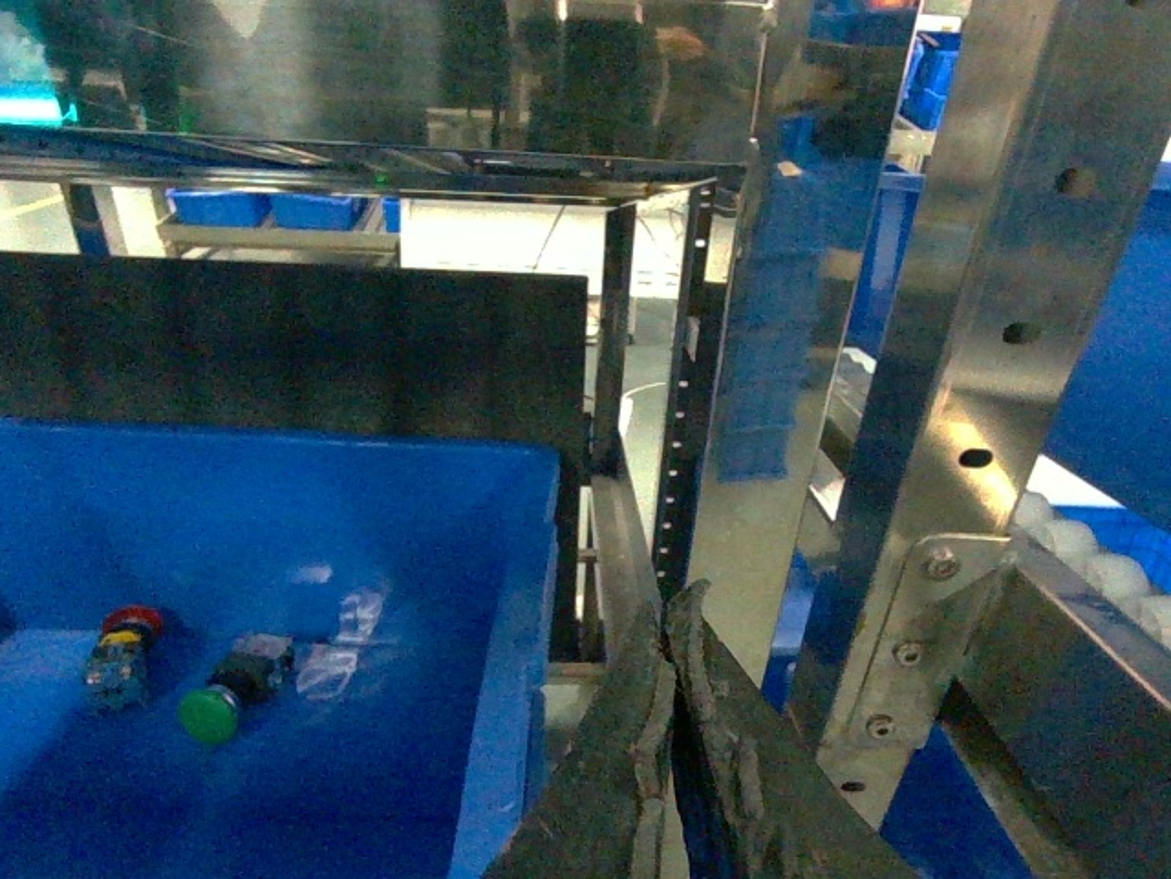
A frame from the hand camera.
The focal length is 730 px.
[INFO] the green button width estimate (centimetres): 4
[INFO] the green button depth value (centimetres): 45
